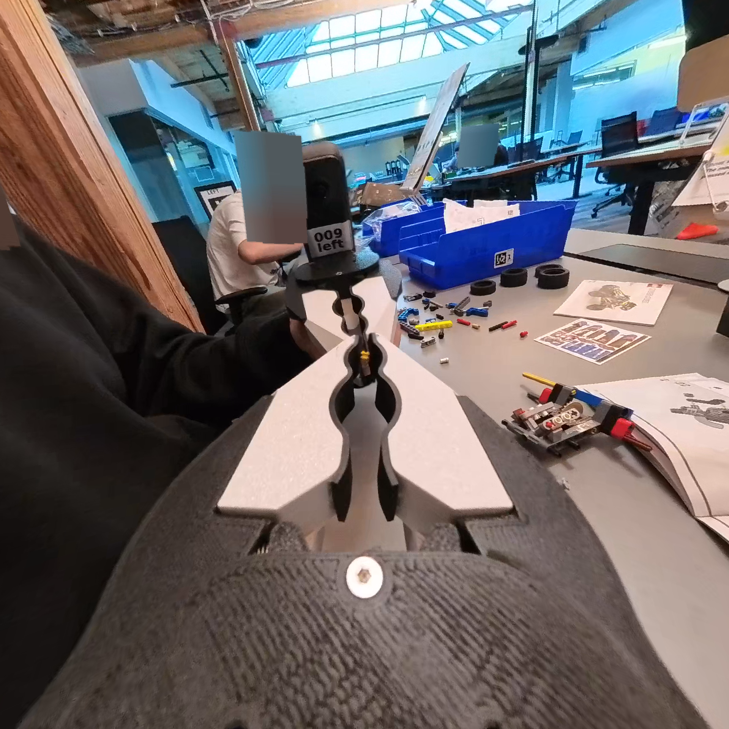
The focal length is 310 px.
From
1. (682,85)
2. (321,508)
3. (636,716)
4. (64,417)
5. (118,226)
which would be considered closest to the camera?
(636,716)

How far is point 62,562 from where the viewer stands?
0.579 feet

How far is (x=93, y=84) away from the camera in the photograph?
12.699 ft

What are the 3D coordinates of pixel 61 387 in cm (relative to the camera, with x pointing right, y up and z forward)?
(-21.8, -1.7, 22.0)

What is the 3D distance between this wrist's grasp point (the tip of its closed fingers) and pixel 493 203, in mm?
746

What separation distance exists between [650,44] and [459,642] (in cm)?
727.8

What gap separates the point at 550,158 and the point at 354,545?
12.528ft

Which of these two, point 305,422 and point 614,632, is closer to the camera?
point 614,632

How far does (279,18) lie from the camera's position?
3.870 meters

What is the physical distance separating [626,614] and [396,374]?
0.240 ft

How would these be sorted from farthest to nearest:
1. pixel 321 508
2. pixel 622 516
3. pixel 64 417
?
pixel 64 417
pixel 622 516
pixel 321 508

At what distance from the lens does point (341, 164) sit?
216mm

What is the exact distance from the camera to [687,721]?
40 millimetres

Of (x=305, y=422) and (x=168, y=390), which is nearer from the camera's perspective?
(x=305, y=422)

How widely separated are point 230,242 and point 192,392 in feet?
3.797

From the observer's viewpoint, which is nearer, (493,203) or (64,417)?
(64,417)

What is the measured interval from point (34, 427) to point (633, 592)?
35.9cm

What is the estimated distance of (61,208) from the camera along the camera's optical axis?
636 millimetres

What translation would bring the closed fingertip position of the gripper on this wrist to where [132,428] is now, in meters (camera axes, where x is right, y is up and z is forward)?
(-0.192, -0.067, 0.100)

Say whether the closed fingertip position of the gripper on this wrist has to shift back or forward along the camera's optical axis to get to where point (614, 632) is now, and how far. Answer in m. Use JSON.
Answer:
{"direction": "back", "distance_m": 0.106}

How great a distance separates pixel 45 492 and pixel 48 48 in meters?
0.924

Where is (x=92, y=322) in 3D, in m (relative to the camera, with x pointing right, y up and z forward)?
(-0.279, 0.043, 0.313)

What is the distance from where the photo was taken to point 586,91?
4.928m

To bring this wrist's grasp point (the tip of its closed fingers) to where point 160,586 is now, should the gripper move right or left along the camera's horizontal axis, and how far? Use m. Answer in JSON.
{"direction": "left", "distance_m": 0.035}

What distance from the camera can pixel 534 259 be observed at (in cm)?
61.1

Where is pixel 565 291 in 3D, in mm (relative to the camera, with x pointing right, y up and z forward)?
(318, 116, 484)

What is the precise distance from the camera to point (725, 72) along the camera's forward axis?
1.278 metres
